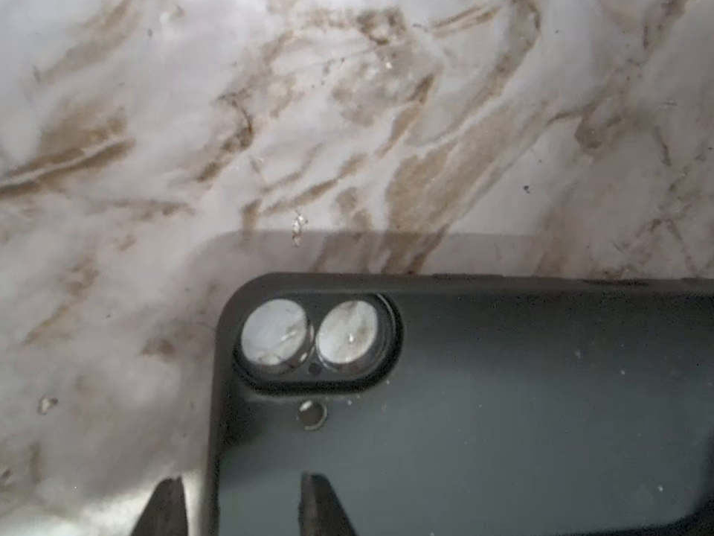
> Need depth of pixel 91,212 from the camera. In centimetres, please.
9.3 centimetres
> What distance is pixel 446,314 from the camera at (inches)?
5.2 inches
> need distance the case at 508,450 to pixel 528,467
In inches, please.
0.3 inches
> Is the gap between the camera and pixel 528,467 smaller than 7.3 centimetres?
no
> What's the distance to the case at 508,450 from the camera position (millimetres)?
146 millimetres
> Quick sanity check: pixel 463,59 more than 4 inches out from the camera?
yes
